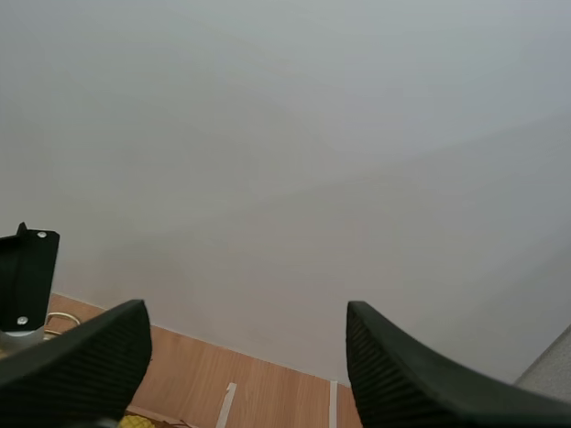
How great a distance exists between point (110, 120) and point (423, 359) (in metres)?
0.449

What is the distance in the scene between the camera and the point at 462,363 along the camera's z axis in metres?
0.536

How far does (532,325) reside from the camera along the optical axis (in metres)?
0.484

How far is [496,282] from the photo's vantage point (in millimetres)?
459

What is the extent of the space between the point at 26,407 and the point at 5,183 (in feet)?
1.833

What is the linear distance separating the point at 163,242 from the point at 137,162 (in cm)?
12.0

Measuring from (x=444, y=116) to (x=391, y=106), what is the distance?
5.6 centimetres

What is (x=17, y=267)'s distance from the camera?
31.0 cm

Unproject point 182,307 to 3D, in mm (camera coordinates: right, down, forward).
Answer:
(-163, 149, 562)

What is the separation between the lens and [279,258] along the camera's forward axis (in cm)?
48.9

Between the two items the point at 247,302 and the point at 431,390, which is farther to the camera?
the point at 247,302

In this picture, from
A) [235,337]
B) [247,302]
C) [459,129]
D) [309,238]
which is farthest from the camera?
[235,337]

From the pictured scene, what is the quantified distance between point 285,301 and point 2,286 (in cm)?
33.7

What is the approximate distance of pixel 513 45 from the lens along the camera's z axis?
0.332m

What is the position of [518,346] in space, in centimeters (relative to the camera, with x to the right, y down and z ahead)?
(33.9, 19.4, 50.6)

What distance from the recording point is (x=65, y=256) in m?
0.547

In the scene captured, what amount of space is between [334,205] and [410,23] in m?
0.208

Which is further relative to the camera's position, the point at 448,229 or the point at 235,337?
the point at 235,337

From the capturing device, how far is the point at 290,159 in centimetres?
41.7

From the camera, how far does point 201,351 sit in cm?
57.4

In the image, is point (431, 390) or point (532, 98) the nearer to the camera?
point (431, 390)

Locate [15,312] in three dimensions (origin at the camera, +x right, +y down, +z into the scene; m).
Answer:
(-0.222, 0.082, 0.290)

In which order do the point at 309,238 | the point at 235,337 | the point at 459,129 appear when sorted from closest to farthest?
the point at 459,129, the point at 309,238, the point at 235,337
